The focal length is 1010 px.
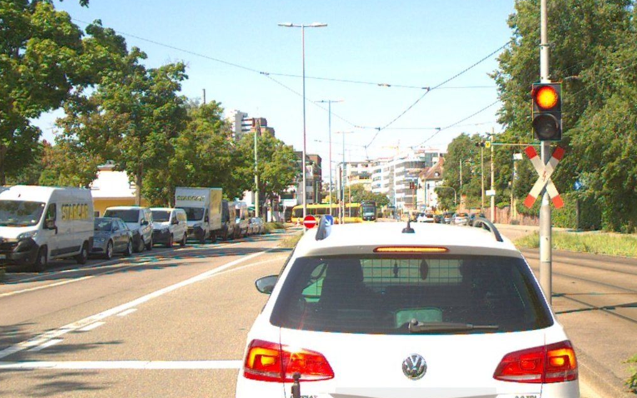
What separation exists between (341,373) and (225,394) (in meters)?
4.02

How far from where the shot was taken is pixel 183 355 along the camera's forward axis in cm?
1091

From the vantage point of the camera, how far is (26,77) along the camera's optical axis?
31586 mm

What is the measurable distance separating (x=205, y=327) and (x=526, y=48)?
47.3 m

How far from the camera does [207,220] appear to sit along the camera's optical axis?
5942cm

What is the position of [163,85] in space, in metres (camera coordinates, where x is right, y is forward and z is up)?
(-8.42, 55.66, 5.88)

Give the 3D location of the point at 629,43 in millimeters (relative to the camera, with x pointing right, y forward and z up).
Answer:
(16771, 53457, 8010)

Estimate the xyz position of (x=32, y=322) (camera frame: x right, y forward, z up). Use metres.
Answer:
(-4.08, 14.71, -1.69)

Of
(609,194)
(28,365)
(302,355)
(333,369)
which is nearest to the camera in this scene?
(333,369)

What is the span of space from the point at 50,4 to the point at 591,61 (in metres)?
30.6

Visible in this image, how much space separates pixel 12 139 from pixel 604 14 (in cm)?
3309

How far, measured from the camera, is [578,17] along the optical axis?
54515 millimetres

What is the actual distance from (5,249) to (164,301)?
14.0 metres

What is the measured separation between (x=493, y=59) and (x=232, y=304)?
1760 inches

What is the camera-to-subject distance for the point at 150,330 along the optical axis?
13.4 m

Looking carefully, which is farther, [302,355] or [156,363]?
[156,363]

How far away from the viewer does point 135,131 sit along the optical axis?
5500 cm

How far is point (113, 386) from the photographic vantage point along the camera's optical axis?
29.6 feet

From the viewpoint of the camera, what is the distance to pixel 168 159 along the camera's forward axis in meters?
56.1

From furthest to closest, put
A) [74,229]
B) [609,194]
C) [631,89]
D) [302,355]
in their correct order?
1. [609,194]
2. [631,89]
3. [74,229]
4. [302,355]

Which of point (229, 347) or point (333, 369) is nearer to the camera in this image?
point (333, 369)

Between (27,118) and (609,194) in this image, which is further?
(609,194)

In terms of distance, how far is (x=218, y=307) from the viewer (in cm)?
1645
